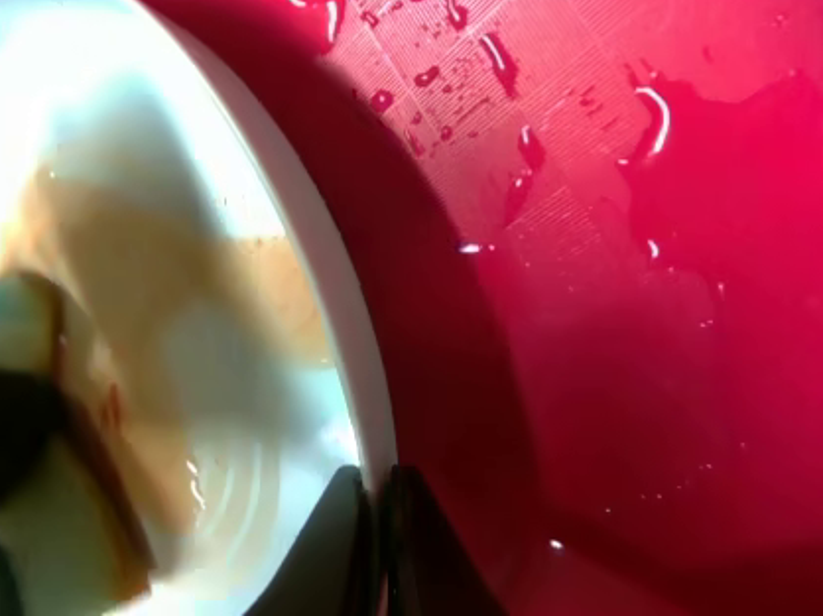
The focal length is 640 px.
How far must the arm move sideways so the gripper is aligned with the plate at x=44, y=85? left: 7.4 centimeters
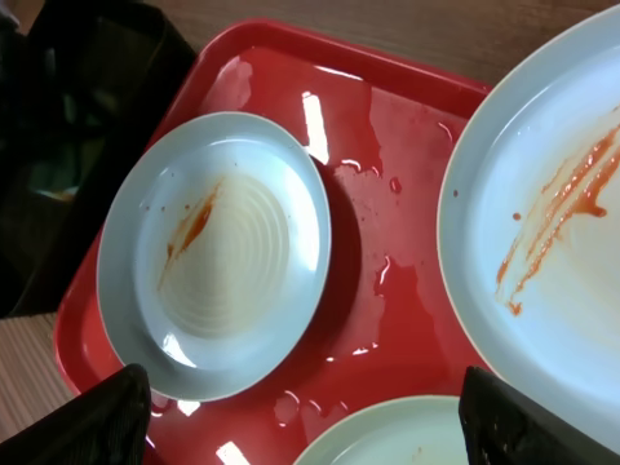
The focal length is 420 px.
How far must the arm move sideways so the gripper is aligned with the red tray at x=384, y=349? right: 4.2 centimeters
